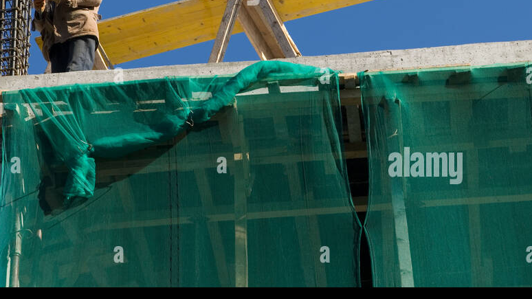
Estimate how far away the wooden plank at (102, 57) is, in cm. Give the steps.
Edges: (98, 42), (98, 70)
Physical size ≈ 38.3 cm
Size in pixels = 70 - 42 = 28 px
Focal length ≈ 1220 px
Distance from the camera = focal length · physical size / size in pixels = 1220 · 38.3 / 28 = 1668.8 cm
